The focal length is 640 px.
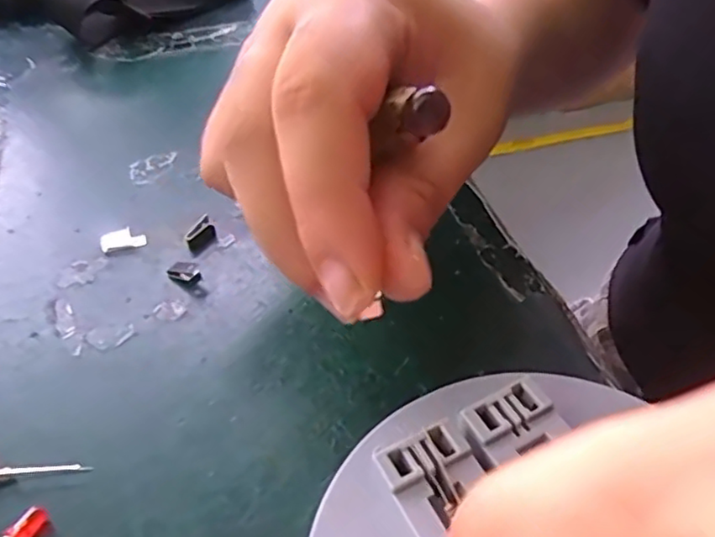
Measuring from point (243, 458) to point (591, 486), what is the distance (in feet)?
0.364

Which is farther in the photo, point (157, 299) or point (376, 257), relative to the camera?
point (157, 299)

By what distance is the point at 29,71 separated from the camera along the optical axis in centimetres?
32.5

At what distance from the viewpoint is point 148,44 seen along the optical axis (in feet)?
1.102

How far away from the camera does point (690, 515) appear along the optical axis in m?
0.070

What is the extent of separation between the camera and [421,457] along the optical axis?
14.3 cm

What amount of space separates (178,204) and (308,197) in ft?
0.431

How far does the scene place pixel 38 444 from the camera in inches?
6.80

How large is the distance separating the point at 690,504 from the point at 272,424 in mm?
123

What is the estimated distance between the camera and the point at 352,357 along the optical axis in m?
0.192

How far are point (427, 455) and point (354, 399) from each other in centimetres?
4.1

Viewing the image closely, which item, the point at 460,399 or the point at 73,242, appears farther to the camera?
the point at 73,242

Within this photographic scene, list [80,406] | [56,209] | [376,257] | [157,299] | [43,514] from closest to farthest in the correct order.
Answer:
[376,257], [43,514], [80,406], [157,299], [56,209]

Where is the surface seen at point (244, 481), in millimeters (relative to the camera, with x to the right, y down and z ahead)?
(-29, 54, 165)

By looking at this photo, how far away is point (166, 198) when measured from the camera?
0.246 metres

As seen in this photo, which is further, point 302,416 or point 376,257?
point 302,416

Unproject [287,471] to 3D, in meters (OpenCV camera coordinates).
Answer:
(-0.018, 0.053, 0.167)

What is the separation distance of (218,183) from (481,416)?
98 millimetres

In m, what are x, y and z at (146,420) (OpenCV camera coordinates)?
(-0.058, 0.042, 0.178)

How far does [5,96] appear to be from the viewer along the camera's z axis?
307 mm

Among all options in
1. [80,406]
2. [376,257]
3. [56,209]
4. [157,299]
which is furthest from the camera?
[56,209]

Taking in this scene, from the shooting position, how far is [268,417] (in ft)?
0.584
